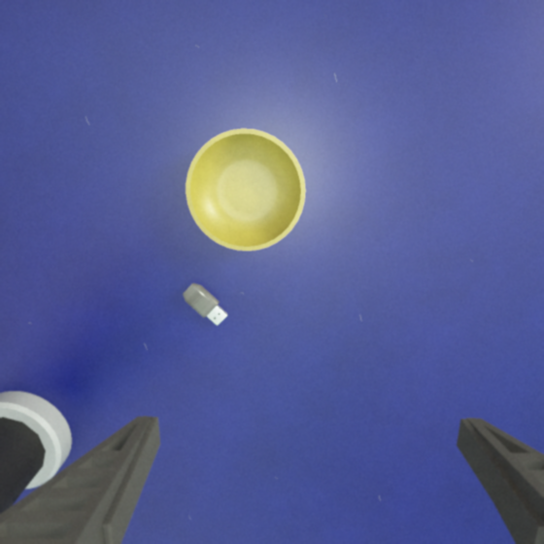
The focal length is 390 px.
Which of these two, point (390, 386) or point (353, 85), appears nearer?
point (353, 85)

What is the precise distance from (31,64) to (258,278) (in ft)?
0.741

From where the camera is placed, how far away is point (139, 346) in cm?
33.2

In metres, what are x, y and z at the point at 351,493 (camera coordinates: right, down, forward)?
(0.075, 0.209, 0.365)

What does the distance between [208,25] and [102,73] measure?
0.083 meters

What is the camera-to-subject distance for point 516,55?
26.8 cm

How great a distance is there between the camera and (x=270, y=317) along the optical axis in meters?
0.322

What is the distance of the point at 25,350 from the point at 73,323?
0.052 m

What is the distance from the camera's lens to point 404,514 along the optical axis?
0.370 metres

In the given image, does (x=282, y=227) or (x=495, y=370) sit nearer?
(x=282, y=227)

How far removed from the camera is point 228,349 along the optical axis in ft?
1.085

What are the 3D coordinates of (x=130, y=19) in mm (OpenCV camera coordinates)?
(-98, -175, 269)

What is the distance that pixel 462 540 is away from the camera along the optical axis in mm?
376

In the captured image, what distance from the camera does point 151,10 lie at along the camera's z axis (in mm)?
267

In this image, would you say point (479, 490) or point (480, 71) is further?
point (479, 490)

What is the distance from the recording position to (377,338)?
32.4 centimetres

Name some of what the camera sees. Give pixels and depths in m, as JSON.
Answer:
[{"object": "bowl", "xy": [245, 189], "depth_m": 0.292}, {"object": "plug", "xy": [204, 303], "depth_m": 0.312}]

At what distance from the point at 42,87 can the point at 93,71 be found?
41 millimetres
